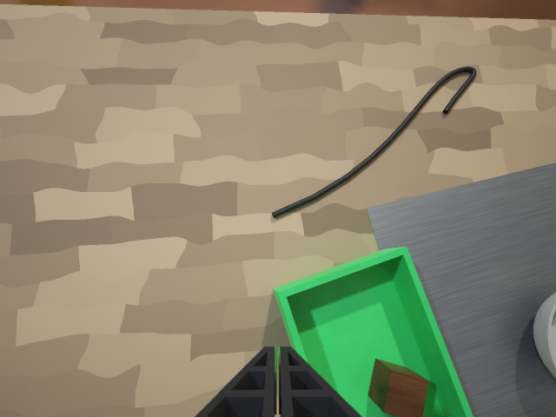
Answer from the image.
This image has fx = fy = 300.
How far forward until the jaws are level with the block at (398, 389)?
Roughly 0.106 metres
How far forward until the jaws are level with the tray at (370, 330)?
Roughly 0.146 metres
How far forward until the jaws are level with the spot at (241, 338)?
Roughly 0.136 metres
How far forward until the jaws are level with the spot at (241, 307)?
Roughly 0.142 metres
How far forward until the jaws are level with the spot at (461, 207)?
Roughly 0.191 metres
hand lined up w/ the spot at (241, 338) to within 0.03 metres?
Nope
